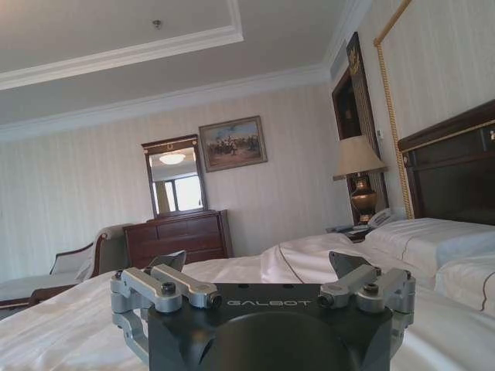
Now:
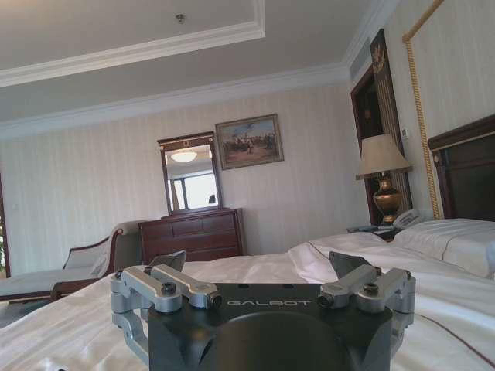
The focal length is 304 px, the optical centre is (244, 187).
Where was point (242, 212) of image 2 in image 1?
[227, 213]
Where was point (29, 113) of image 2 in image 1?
[12, 119]
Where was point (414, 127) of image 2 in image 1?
[387, 128]
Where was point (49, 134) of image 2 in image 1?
[34, 139]
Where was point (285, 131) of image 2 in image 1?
[268, 133]
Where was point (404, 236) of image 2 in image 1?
[373, 236]
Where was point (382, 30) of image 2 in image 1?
[356, 33]
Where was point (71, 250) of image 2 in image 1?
[57, 255]
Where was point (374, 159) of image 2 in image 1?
[350, 160]
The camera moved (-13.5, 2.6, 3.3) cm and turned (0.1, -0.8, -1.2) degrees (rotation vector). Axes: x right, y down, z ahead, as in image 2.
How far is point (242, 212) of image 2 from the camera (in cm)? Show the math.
Same point in image 1: (227, 213)
Lens distortion: small
Corrected for the turn = (227, 213) rotated by (-0.1, 0.8, 1.2) degrees = (231, 213)
Shift in x = 231 − 242 = -11 px
Pixels from centre = 231 − 244 = -13 px
Depth = (focal length × move right − pixels from centre × move ahead) ÷ shift = (304 × (-13.5) − (-13) × 3.3) ÷ (-11) = (-4104 − (-42.9)) ÷ (-11) = -4061.1 ÷ (-11) = 369.2 cm
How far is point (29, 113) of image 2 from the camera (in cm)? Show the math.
Same point in image 1: (12, 119)
Lens distortion: small
Corrected for the turn = (12, 119) rotated by (-0.1, 0.8, 1.2) degrees = (20, 116)
Shift in x = 20 − 29 = -9 px, too small to triangulate
Depth ≈ 372.2 cm
